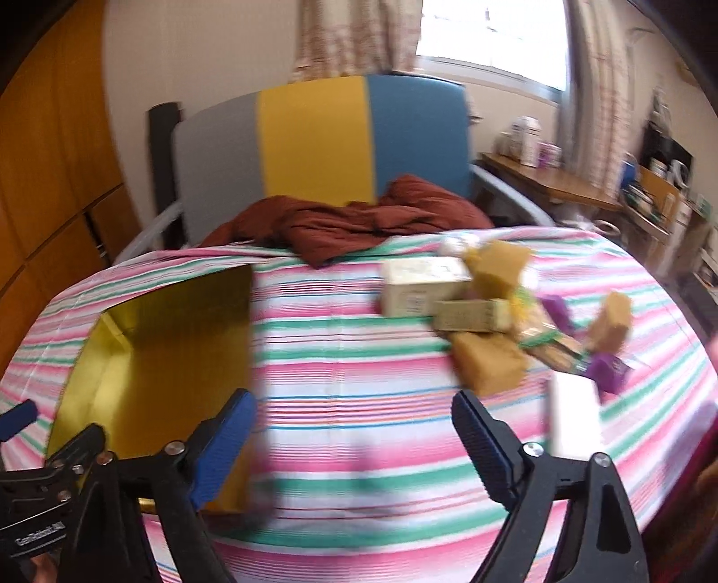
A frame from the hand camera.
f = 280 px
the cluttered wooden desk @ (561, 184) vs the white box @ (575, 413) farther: The cluttered wooden desk.
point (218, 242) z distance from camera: 66.1 centimeters.
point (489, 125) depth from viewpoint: 99.2 centimeters.
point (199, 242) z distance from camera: 96.6 centimeters.
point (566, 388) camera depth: 22.1 centimeters.
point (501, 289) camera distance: 24.9 centimeters.
